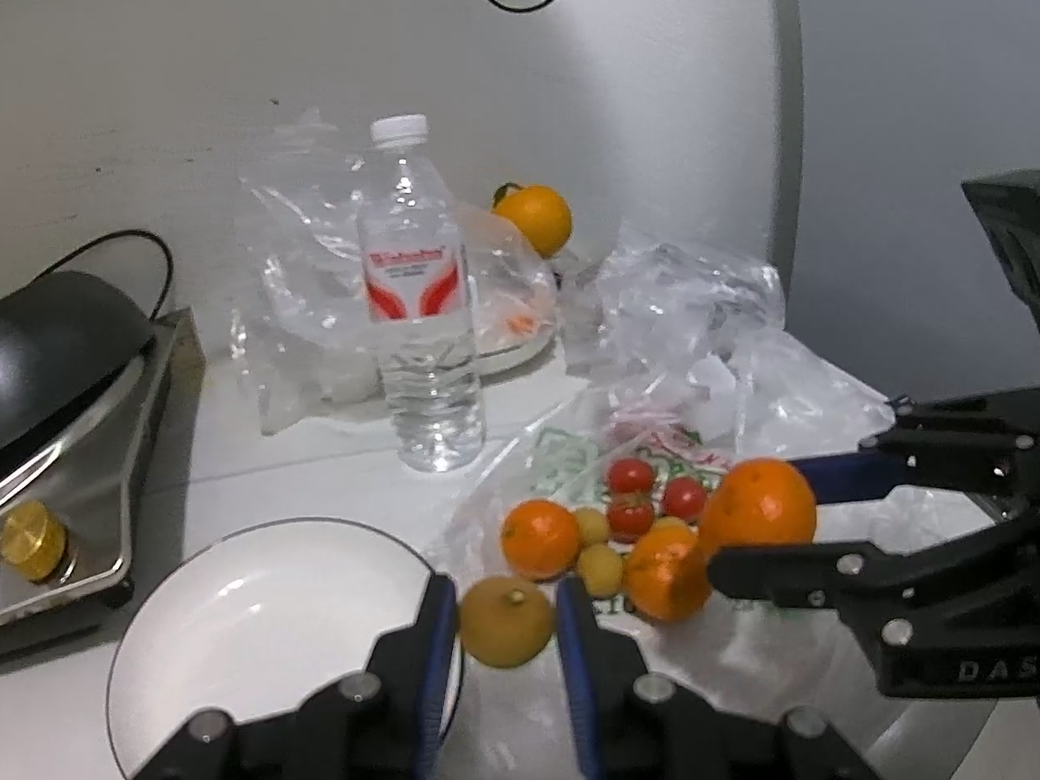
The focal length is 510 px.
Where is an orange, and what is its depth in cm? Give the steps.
Position in the image: (539, 534)
Endpoints: (500, 540), (580, 540)
Apparent span = 580 - 500 = 80 px
Physical span ≈ 3.9 cm
Distance from the camera = focal length * physical span / apparent span = 510 * 3.9 / 80 = 24.9 cm
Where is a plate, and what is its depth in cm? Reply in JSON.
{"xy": [282, 609], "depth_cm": 24.0}
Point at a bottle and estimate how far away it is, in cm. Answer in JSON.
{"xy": [415, 274], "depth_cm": 26.3}
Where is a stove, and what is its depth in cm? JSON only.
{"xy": [85, 497], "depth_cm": 21.4}
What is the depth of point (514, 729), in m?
0.191
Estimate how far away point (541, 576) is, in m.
0.247
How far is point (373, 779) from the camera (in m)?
0.066
